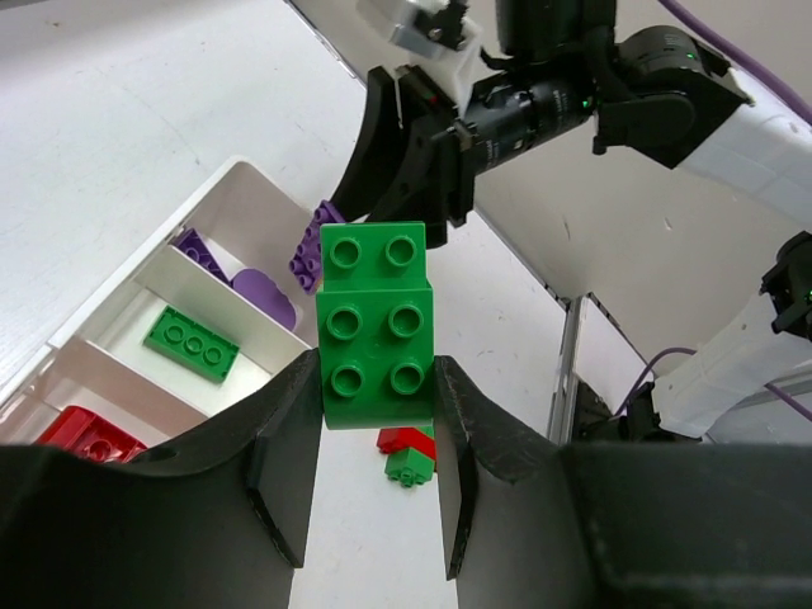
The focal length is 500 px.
Input: What width must the gripper clear to close on the green brick @ <410, 466>, in millimeters?
Output: approx. 43 millimeters
Input: Quick one: the purple lego @ <306, 265> or the green brick @ <410, 466>, which is farther out from the camera?
Output: the green brick
Input: Tell me the distance from the viewpoint to the green lego @ <184, 341>. Answer in millimeters.
Output: approx. 372 millimeters
